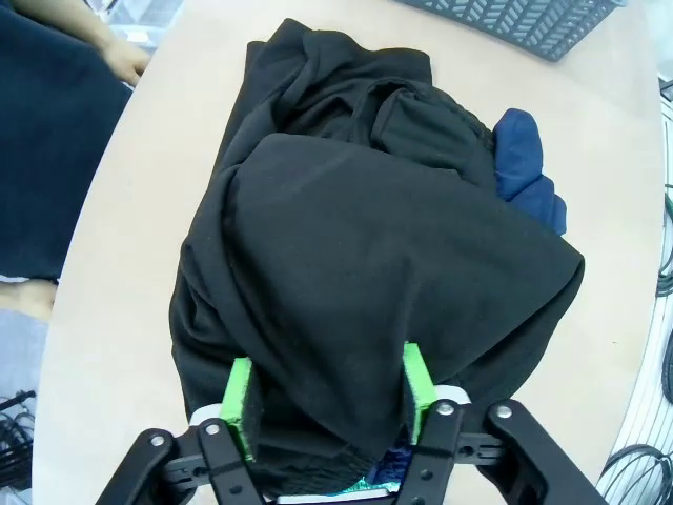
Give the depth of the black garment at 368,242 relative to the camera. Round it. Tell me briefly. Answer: The z-distance from the camera to the black garment at 368,242 is 14 cm.
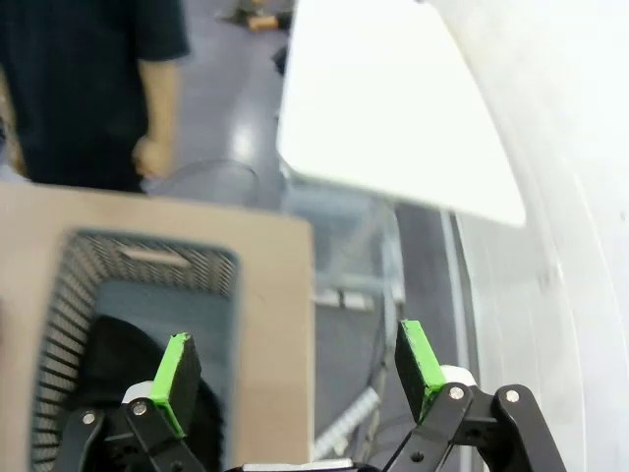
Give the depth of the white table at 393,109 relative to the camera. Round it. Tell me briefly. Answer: The z-distance from the camera to the white table at 393,109 is 80 cm.
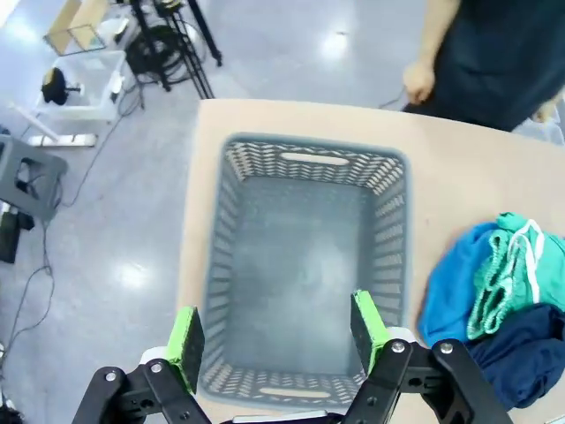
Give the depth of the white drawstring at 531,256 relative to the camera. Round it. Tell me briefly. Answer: The z-distance from the camera to the white drawstring at 531,256 is 38 cm.
